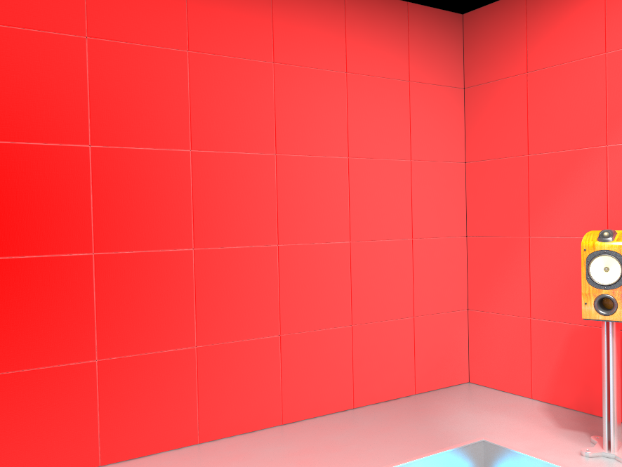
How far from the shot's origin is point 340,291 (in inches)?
144

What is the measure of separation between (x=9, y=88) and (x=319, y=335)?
204 cm

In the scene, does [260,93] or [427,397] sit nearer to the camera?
[260,93]

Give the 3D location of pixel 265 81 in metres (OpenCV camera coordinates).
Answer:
(-0.25, -0.82, 3.38)

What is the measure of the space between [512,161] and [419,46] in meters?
0.94

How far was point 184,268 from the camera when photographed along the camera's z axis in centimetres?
312

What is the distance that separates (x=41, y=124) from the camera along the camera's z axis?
274 cm

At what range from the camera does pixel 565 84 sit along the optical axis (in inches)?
143

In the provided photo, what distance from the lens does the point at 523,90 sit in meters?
3.86

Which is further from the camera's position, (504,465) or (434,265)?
(434,265)

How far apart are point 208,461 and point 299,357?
0.81m

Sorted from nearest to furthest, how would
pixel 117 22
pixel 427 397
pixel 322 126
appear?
pixel 117 22, pixel 322 126, pixel 427 397

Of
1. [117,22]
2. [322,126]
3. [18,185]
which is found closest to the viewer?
[18,185]

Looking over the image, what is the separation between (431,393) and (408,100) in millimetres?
1883

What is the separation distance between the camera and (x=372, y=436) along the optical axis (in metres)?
3.25

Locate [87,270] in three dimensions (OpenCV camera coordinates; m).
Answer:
(-1.03, 0.17, 2.85)

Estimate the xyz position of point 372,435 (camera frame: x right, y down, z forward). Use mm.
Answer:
(321, 1056, 3268)

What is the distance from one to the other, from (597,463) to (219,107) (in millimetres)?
2481

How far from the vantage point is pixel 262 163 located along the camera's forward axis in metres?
3.37

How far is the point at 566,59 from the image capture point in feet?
11.9

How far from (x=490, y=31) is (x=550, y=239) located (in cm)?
140

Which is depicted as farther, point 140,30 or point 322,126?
point 322,126

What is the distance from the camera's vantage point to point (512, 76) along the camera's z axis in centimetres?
392
